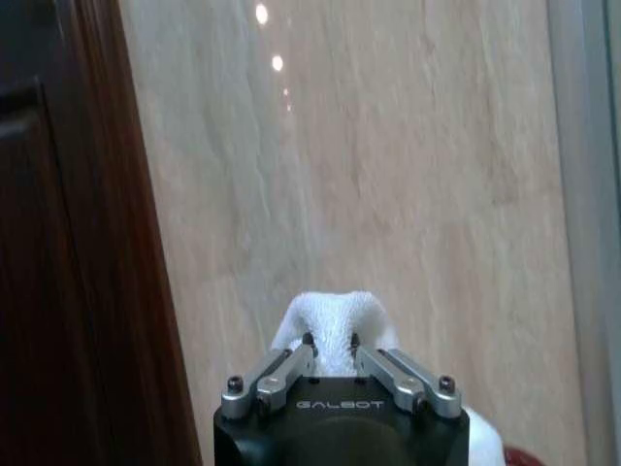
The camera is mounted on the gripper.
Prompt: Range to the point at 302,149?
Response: It's roughly 40.8 centimetres from the lens.

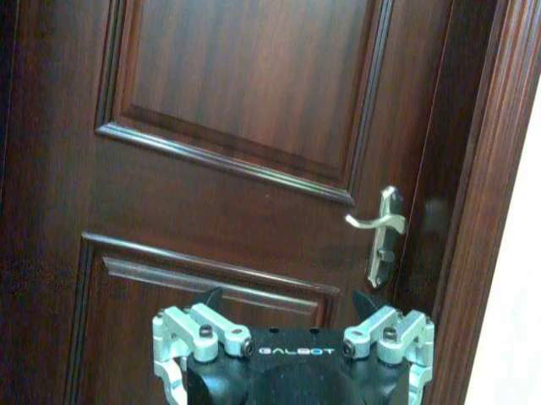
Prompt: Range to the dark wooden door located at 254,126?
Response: It's roughly 46.3 centimetres from the lens.

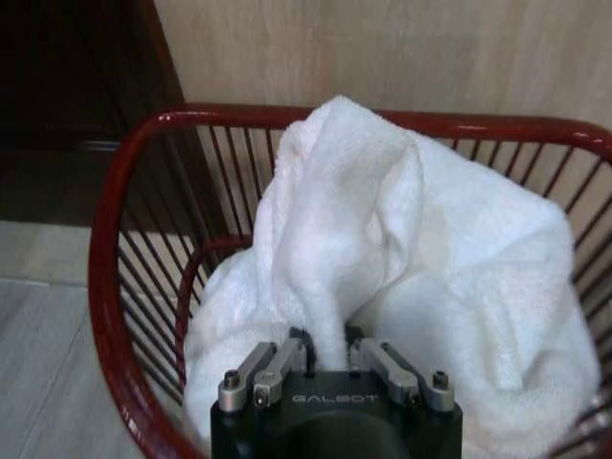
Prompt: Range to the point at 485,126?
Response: It's roughly 24.6 centimetres from the lens.

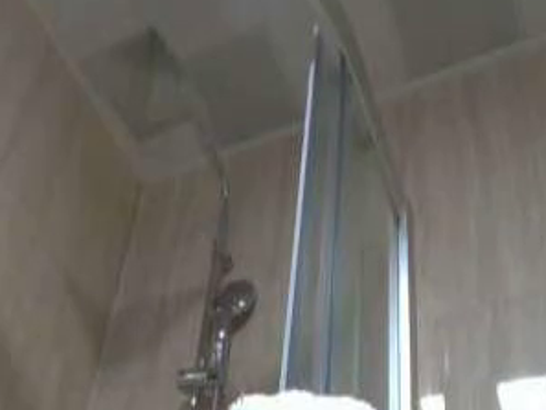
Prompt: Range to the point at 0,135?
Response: It's roughly 147.4 centimetres from the lens.

